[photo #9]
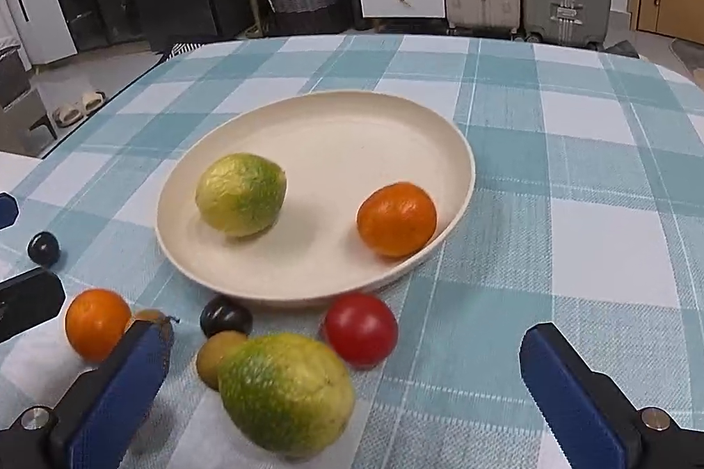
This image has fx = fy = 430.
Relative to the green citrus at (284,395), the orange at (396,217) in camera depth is farther.
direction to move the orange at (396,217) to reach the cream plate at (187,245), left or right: left
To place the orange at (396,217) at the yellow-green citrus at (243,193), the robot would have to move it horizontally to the left in the image.
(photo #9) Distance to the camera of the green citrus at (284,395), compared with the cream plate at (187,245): closer.
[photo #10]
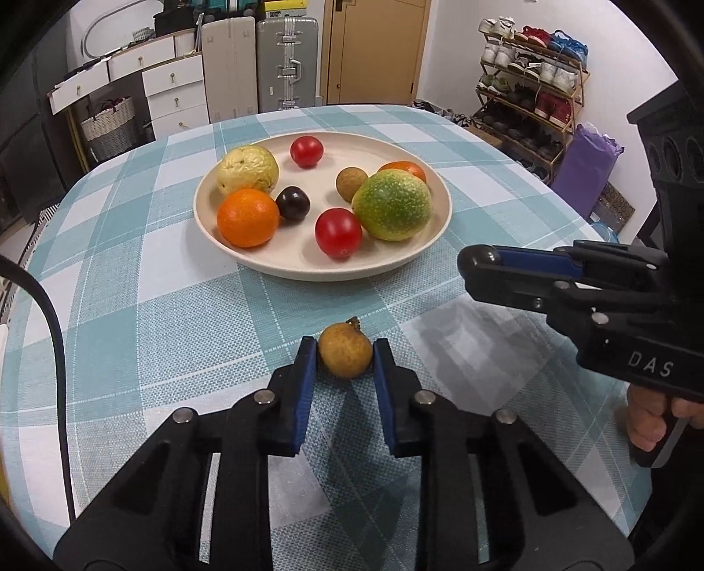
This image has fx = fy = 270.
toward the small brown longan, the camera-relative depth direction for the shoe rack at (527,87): closer
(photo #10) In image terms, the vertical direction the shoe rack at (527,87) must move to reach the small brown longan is down.
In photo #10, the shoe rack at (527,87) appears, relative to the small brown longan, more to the right.
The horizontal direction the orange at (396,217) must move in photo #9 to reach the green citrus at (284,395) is left.
